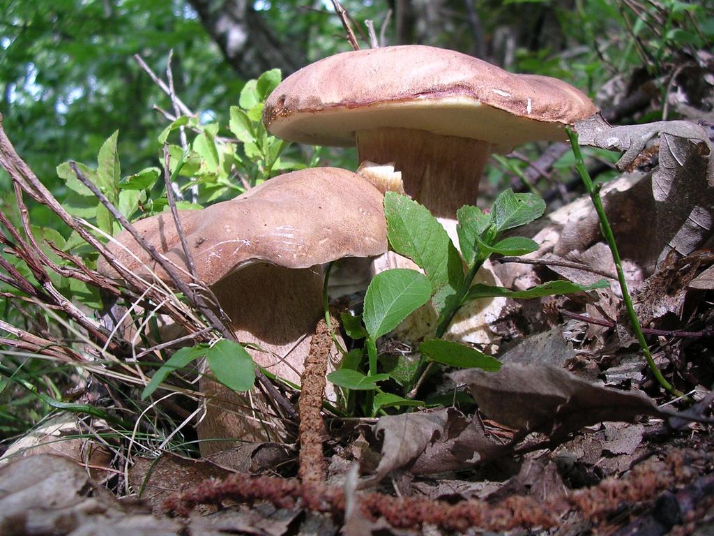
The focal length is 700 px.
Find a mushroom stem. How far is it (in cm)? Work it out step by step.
Position in the image: (268, 327)
Edge pixels: (228, 447), (288, 269)
Size in pixels = √((288 − 228)² + (447 − 269)²) = 188 px
True size ≈ 6.6 cm
Depth = focal length × true size ÷ size in pixels = 700 × 6.6 ÷ 188 = 24.6 cm
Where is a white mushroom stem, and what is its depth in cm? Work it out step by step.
Position in the image: (443, 197)
Edge pixels: (419, 130), (462, 340)
Size in pixels = √((462 − 419)² + (340 − 130)²) = 214 px
True size ≈ 8.8 cm
Depth = focal length × true size ÷ size in pixels = 700 × 8.8 ÷ 214 = 28.8 cm
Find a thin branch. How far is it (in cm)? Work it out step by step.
Position in the image: (183, 288)
Edge pixels: (71, 161), (296, 419)
Size in pixels = √((296 − 71)² + (419 − 161)²) = 342 px
True size ≈ 10.4 cm
Depth = focal length × true size ÷ size in pixels = 700 × 10.4 ÷ 342 = 21.3 cm
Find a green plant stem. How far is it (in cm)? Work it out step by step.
Position in the image: (618, 262)
Edge pixels: (568, 128), (675, 394)
Size in pixels = √((675 − 568)² + (394 − 128)²) = 287 px
True size ≈ 8.5 cm
Depth = focal length × true size ÷ size in pixels = 700 × 8.5 ÷ 287 = 20.7 cm
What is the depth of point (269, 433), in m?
0.23
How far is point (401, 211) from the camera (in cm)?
23.7
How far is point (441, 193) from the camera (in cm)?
29.2
